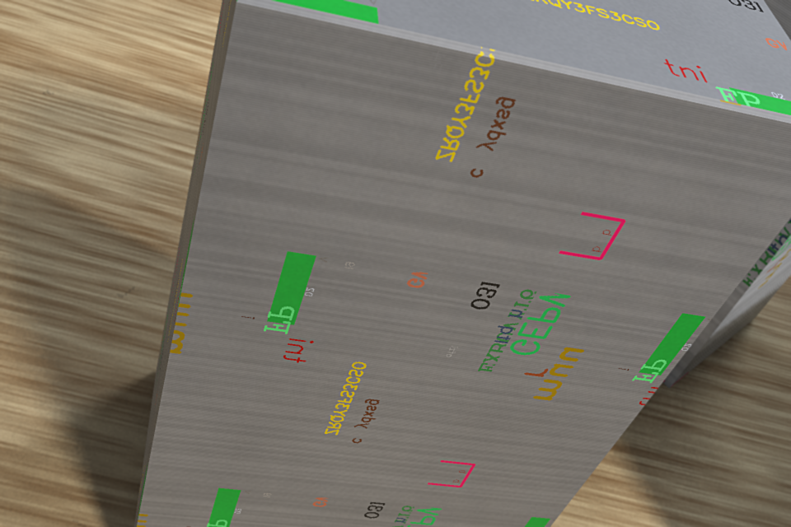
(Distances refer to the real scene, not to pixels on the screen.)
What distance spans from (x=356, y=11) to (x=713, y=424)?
234 mm

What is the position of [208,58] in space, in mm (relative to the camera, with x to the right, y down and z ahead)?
(-74, -82, 373)

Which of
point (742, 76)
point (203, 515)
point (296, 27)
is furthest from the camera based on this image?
point (203, 515)

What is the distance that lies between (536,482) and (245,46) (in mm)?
120

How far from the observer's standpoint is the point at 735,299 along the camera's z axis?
0.935 feet

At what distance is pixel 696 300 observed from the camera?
0.162m

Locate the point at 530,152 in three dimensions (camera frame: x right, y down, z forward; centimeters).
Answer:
(1.9, -1.6, 13.6)

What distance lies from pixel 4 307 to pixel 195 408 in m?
0.115

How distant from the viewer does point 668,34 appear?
0.468ft

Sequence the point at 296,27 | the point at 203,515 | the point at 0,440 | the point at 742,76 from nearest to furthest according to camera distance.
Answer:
1. the point at 296,27
2. the point at 742,76
3. the point at 203,515
4. the point at 0,440

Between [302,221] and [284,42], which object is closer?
[284,42]

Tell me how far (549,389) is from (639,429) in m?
0.133

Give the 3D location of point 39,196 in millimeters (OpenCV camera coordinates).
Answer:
(-112, -21, 295)

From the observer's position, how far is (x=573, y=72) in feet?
0.417

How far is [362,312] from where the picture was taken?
158 mm

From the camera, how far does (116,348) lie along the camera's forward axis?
26.3cm

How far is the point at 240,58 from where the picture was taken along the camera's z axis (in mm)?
122

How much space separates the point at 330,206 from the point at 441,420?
5.9cm

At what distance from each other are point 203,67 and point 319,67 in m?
0.258

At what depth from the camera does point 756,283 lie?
0.942 ft

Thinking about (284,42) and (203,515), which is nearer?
(284,42)

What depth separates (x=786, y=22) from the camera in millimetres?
247

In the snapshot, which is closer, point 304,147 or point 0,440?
point 304,147
